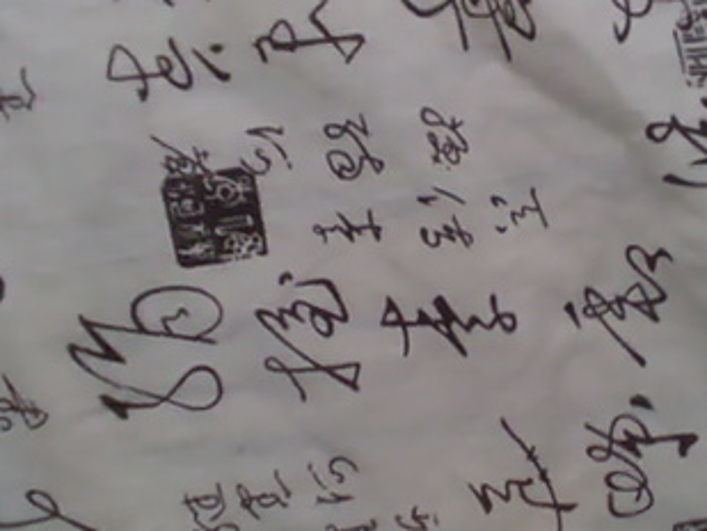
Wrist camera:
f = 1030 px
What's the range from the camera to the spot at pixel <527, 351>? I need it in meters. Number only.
0.34
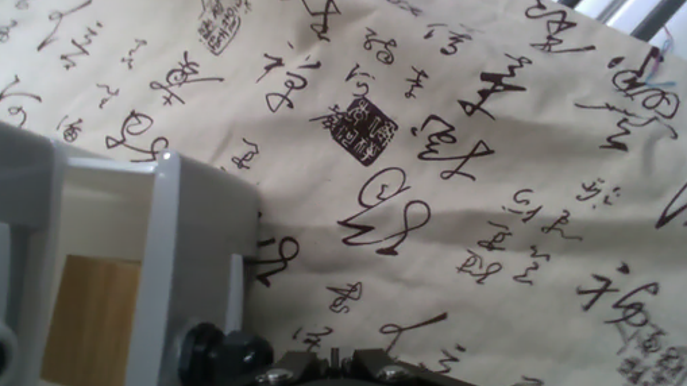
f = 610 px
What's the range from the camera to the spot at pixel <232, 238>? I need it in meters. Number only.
0.31
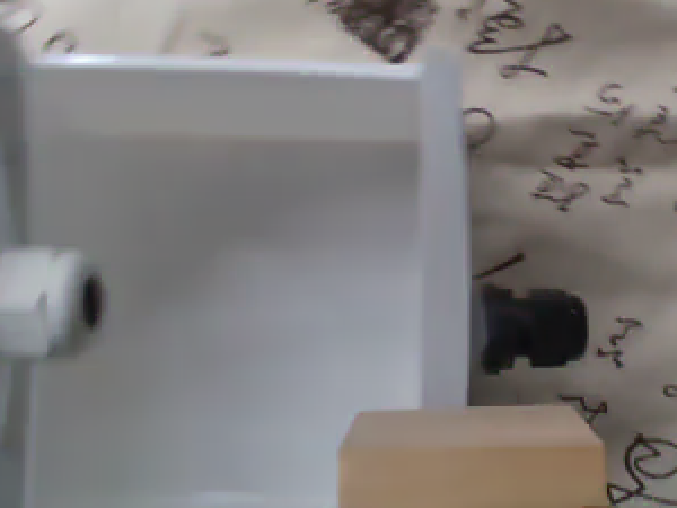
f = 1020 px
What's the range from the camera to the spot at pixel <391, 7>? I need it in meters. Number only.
0.40
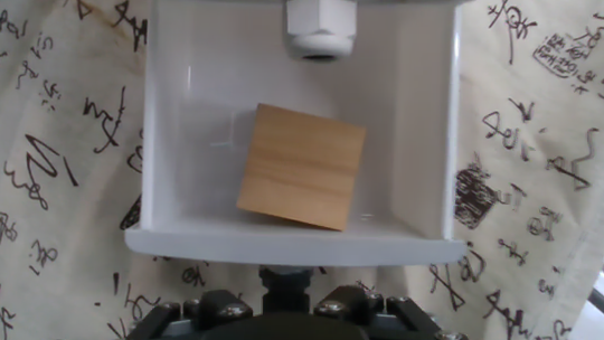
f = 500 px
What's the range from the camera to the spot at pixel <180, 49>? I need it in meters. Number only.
0.32
